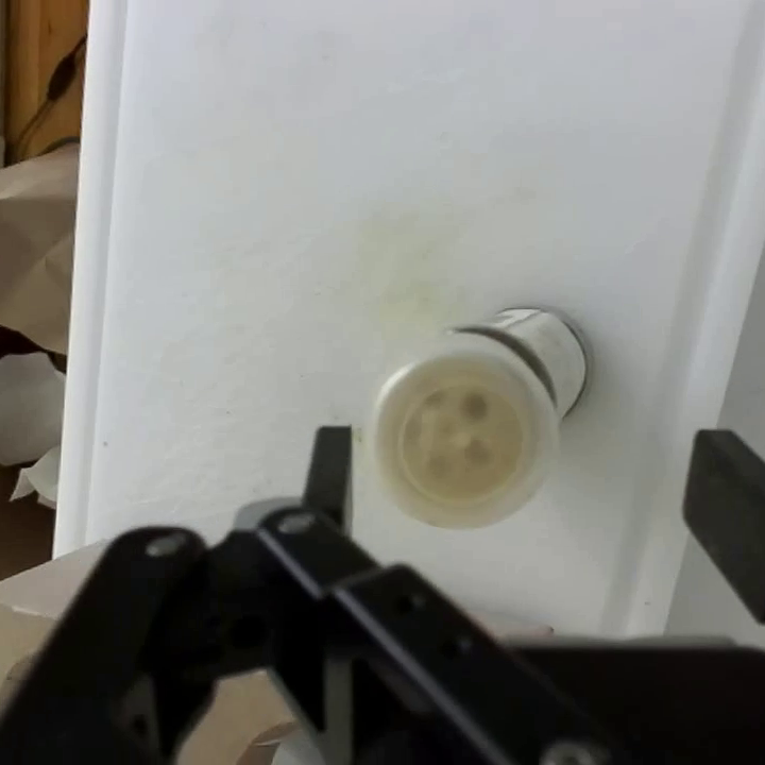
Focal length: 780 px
the cap width ... 1.7 inches.
far object the box vs the cap ... The box.
